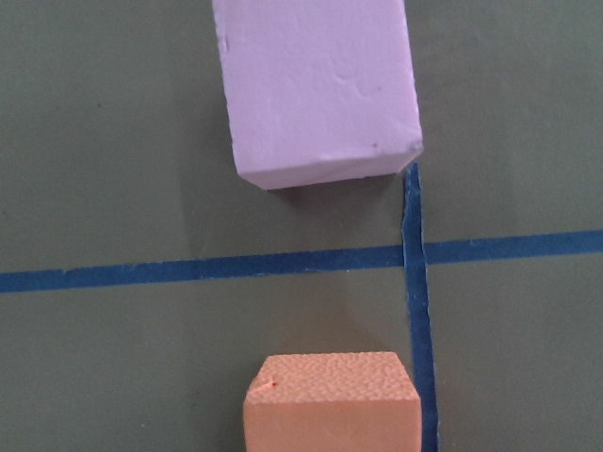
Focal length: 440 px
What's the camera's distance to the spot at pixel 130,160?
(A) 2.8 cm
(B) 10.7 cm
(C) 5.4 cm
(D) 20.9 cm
D
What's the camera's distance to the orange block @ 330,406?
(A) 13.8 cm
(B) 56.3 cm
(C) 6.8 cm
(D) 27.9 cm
A
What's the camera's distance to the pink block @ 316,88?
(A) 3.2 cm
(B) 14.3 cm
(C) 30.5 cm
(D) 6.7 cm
B
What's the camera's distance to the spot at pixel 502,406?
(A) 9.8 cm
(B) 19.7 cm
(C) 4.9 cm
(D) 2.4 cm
B
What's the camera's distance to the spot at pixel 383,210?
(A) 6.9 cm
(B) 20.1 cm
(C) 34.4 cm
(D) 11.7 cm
B
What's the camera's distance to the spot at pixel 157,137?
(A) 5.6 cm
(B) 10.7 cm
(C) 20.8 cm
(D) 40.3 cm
C
